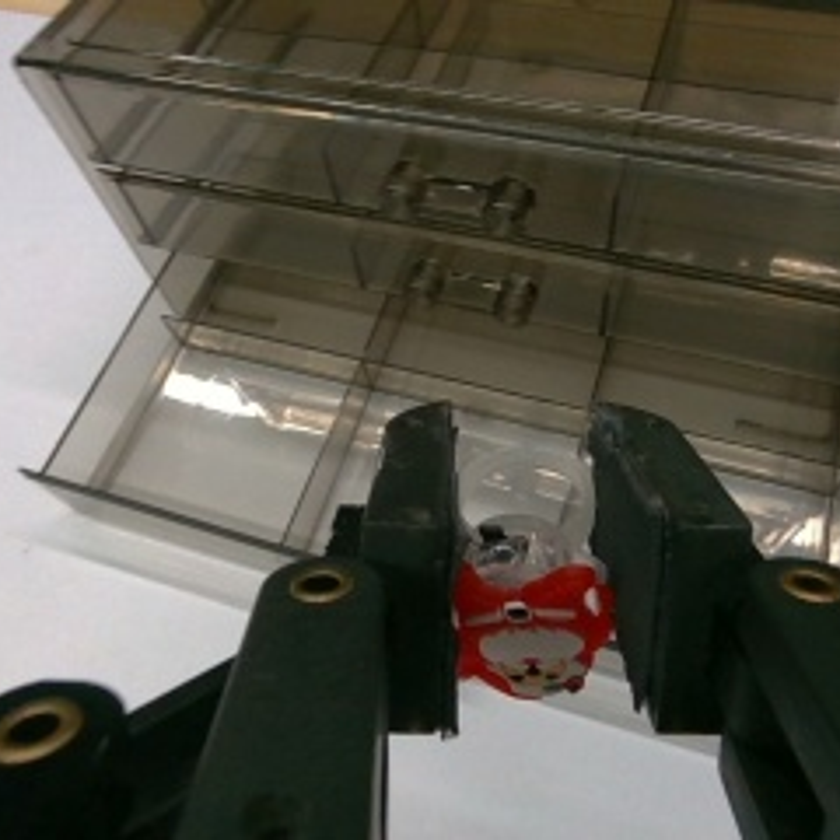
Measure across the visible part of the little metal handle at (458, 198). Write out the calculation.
True size ≈ 3.5 cm
Opposite edges: (382, 187), (531, 209)
Apparent size = √((531 − 382)² + (209 − 187)²) = 151 px
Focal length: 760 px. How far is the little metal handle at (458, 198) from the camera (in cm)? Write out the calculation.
Depth = focal length × true size / apparent size = 760 × 3.5 / 151 = 17.6 cm
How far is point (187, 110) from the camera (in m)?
0.187
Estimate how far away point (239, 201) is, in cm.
20.8
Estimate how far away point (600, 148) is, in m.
0.156
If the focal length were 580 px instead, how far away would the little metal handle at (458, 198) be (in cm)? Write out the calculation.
Depth = focal length × true size / apparent size = 580 × 3.5 / 151 = 13.4 cm
